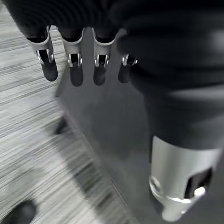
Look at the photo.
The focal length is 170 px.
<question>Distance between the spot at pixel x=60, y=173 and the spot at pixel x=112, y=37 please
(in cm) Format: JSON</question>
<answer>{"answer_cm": 57.5}</answer>
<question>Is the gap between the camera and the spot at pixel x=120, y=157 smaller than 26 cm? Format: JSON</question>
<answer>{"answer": false}</answer>
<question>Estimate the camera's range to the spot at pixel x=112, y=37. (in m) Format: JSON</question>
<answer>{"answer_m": 0.107}</answer>
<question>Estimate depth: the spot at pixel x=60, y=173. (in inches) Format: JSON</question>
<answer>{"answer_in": 22.8}</answer>
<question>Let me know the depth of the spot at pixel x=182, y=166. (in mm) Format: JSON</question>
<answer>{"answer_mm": 93}</answer>
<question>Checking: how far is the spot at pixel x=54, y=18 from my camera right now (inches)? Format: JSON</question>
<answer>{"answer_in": 3.0}</answer>
